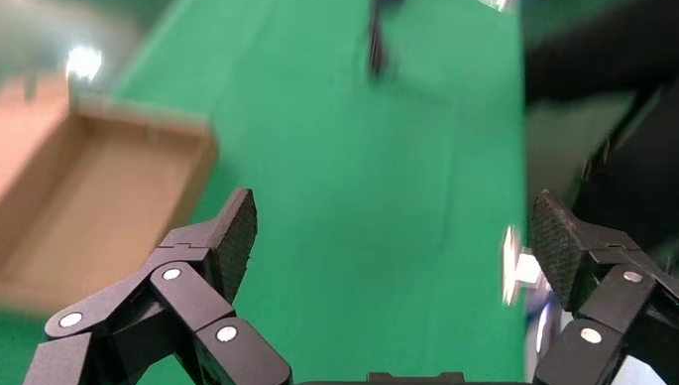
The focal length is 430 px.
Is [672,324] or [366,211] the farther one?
[366,211]

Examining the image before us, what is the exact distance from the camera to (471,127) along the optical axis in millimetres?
670

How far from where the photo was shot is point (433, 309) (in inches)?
20.37

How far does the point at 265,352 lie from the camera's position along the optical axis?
0.084 m

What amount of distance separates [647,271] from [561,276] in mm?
29

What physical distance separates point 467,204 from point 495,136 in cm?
14.2

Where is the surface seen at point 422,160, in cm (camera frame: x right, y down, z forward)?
(12.4, -4.8, 63.4)

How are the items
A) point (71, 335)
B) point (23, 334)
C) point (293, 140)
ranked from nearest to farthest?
point (71, 335) < point (23, 334) < point (293, 140)

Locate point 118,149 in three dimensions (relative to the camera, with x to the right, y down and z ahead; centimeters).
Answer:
(-29.4, -5.8, 59.1)

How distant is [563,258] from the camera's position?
129 mm

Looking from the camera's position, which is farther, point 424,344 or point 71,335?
point 424,344

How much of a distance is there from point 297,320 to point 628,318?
1.484 ft

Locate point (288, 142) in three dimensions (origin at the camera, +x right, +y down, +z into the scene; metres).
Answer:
(-0.074, -0.075, 0.646)

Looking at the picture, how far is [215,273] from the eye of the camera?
4.83 inches

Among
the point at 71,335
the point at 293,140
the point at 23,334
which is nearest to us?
the point at 71,335

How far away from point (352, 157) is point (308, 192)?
86 mm

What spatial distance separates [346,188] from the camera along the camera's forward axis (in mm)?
606

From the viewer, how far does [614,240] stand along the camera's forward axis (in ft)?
0.393

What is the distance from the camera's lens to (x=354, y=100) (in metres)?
0.692

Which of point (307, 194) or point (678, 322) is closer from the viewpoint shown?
point (678, 322)

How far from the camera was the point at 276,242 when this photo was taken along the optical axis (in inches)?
22.01

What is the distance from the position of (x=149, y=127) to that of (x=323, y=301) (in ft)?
1.077

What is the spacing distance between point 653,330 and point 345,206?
1.630 feet
